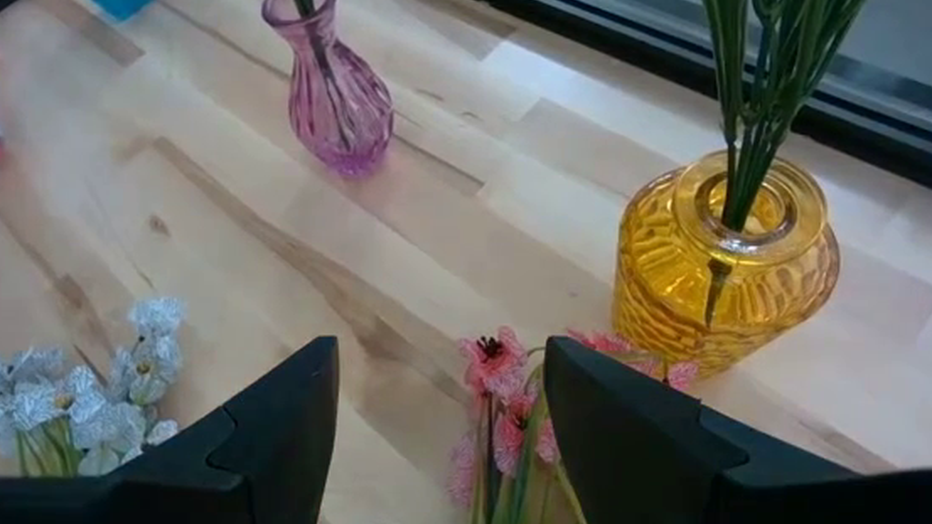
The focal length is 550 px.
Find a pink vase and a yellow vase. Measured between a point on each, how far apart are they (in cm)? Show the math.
Pink vase: pixel (341, 98), depth ≈ 29.4 cm
Yellow vase: pixel (767, 267), depth ≈ 17.2 cm
Difference across the image ≈ 17.5 cm
Depth difference = 29.4 - 17.2 = 12.2 cm
Total distance = √(difference across the image² + depth difference²) = √(17.5² + 12.2²) = 21.3 cm
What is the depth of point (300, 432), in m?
0.074
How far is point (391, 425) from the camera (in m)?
0.263
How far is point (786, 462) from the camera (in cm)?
6.1
